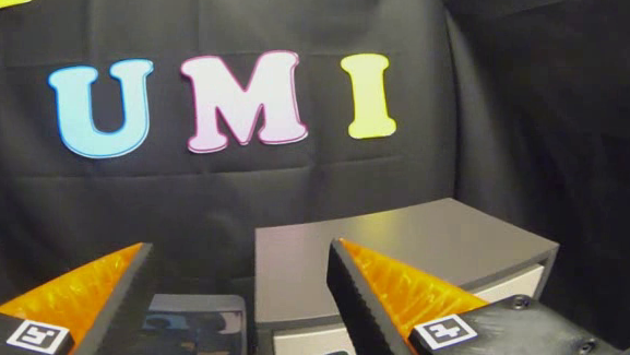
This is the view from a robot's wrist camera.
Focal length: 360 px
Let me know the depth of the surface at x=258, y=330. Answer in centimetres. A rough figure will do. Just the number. 35
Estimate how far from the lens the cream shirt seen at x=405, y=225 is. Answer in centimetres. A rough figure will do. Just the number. no cream shirt visible
